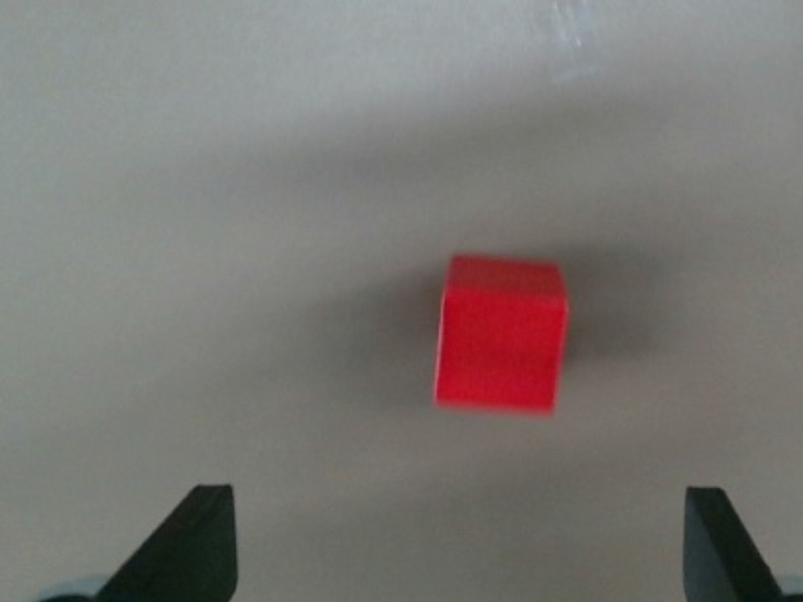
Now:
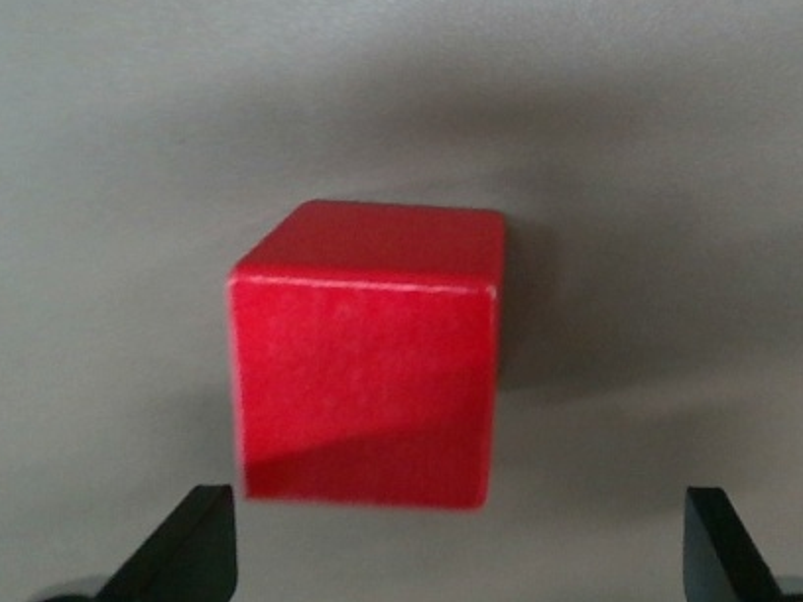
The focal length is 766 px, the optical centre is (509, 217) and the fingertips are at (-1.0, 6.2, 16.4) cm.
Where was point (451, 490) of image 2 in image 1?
[537, 403]
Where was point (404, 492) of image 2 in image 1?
[515, 403]
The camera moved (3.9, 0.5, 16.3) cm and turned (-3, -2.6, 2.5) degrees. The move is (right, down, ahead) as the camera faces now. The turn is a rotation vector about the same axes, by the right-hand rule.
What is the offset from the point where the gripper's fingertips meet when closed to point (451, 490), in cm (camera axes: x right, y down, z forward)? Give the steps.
Same point in image 1: (537, 403)
Lens distortion: small
With the camera's turn undone = (537, 403) rotated by (3, 2.6, -2.5) degrees = (579, 359)
Parallax in y = 359 - 490 = -131 px
Pixels from centre = 359 - 217 = 142 px
Depth = (focal length * move down - pixels from centre * move ahead) / parallax = (766 * 0.5 - 142 * 16.3) / (-131) = (383 - 2314.6) / (-131) = -1931.6 / (-131) = 14.7 cm
Right of the camera = (x - centre x) * depth / focal length = (451 - 509) * 14.7 / 766 = -1.1 cm
Down from the camera = (y - centre y) * depth / focal length = (490 - 217) * 14.7 / 766 = 5.2 cm
From the fingertips = (right, down, depth) - fingertips = (-1.1, 5.2, 14.7) - (-1.0, 6.2, 16.4) = (-0.1, -1.0, -1.7) cm
Between the fingers? maybe
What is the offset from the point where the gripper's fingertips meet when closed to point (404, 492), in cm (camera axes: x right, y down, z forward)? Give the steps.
Same point in image 1: (515, 403)
Lens distortion: small
With the camera's turn undone = (515, 403) rotated by (3, 2.6, -2.5) degrees = (557, 360)
Parallax in x = 557 - 404 = 153 px
Pixels from centre = 557 - 509 = 48 px
Depth = (focal length * move right - pixels from centre * move ahead) / parallax = (766 * 3.9 - 48 * 16.3) / 153 = (2987.4 - 782.4) / 153 = 2205 / 153 = 14.4 cm
Right of the camera = (x - centre x) * depth / focal length = (404 - 509) * 14.4 / 766 = -2.0 cm
Down from the camera = (y - centre y) * depth / focal length = (492 - 217) * 14.4 / 766 = 5.2 cm
From the fingertips = (right, down, depth) - fingertips = (-2.0, 5.2, 14.4) - (-1.0, 6.2, 16.4) = (-1.0, -1.0, -2.0) cm
Between the fingers? maybe
